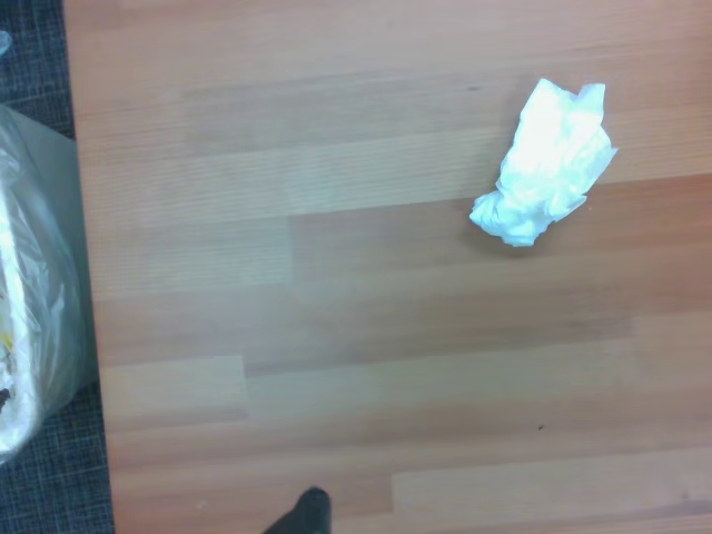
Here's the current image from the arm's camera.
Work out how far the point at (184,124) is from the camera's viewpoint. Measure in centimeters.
about 41.6 cm
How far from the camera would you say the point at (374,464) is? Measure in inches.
about 16.6 in
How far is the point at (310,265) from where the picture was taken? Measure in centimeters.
about 41.8 cm
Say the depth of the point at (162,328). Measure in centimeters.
about 42.0 cm
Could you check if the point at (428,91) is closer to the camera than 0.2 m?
no
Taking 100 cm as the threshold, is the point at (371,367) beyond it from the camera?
no
